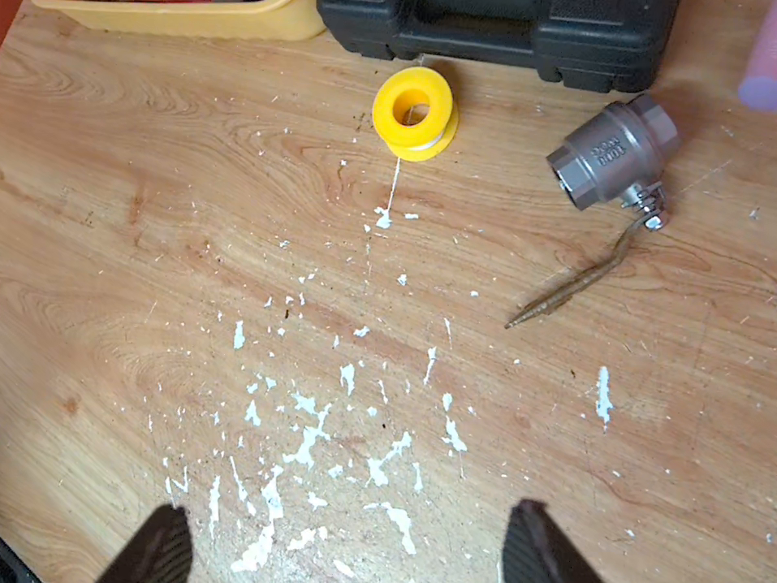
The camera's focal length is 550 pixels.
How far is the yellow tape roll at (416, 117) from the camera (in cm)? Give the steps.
Real size ~ 5.6 cm
Edges: (384, 140), (448, 87)
Apparent size = sqrt((448 - 384)**2 + (140 - 87)**2) = 83 px
Distance from the camera = focal length * real size / apparent size = 550 * 5.6 / 83 = 37.1 cm
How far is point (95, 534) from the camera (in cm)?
42.7
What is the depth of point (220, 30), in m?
0.491
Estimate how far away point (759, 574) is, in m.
0.266
